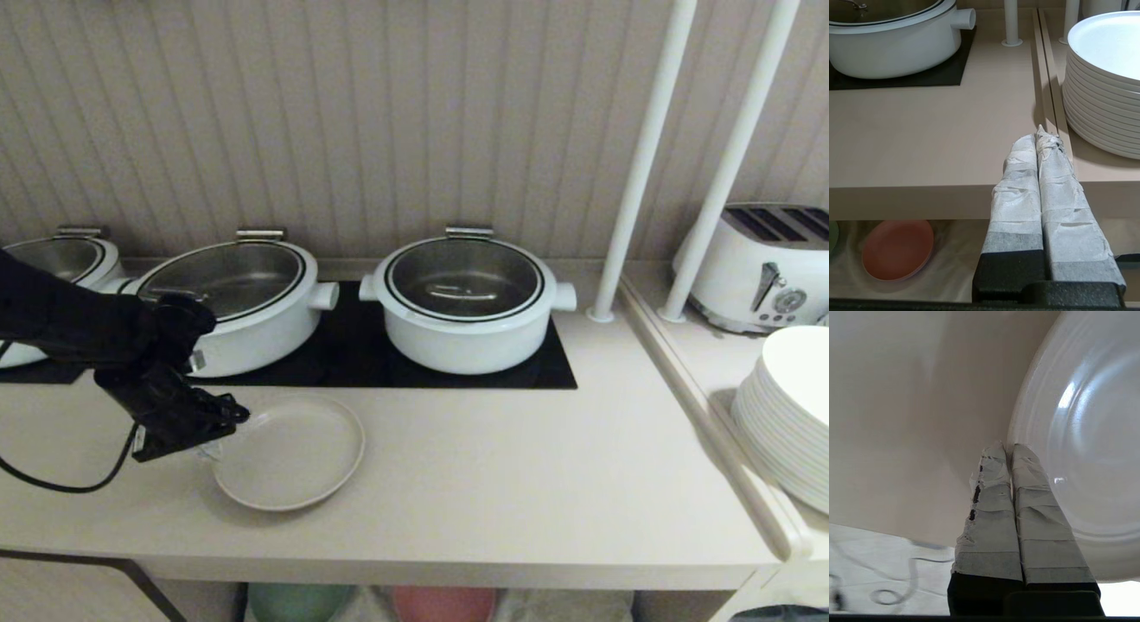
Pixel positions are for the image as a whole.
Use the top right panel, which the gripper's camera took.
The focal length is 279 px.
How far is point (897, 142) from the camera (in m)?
0.448
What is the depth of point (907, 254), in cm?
74.6
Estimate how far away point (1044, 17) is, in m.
0.765
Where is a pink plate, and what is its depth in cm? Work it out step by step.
Position in the image: (897, 247)
Edge pixels: (862, 250), (933, 250)
Size in pixels = 933 - 862 = 71 px
Actual size ~ 19.6 cm
Depth = focal length * actual size / size in pixels = 279 * 19.6 / 71 = 77.0 cm
